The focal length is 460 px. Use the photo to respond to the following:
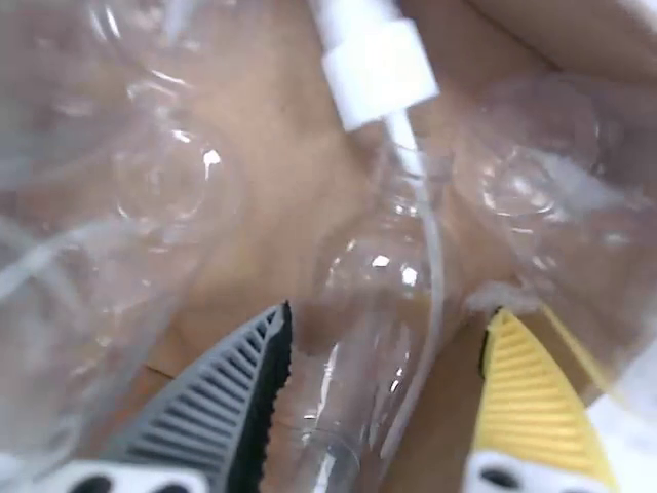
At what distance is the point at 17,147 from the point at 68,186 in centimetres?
1.6

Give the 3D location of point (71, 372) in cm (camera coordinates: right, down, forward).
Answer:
(-8.8, 4.2, 15.8)

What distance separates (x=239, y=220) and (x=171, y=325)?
0.044 m

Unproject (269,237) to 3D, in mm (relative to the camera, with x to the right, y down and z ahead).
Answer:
(-18, -3, 142)

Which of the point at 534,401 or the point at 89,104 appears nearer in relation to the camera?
the point at 534,401

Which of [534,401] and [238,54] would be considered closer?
[534,401]

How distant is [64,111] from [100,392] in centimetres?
9.5

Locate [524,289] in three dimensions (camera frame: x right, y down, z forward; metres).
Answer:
(0.061, 0.013, 0.145)

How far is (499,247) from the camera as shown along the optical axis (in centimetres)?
14.2

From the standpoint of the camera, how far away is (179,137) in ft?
0.423

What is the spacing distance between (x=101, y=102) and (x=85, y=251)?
0.148 feet

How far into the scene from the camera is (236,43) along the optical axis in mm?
120

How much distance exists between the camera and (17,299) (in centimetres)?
14.7

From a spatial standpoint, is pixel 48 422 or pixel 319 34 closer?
pixel 319 34

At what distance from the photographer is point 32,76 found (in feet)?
0.397

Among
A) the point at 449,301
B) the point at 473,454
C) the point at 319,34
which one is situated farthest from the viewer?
the point at 449,301

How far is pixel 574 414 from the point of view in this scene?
8.4 centimetres

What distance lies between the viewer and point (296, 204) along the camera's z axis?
0.138m

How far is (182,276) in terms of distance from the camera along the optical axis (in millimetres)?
146

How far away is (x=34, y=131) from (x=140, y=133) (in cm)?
2.8

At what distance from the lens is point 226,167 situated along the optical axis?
0.132 meters

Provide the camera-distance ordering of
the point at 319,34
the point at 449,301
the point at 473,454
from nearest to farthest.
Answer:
the point at 473,454
the point at 319,34
the point at 449,301
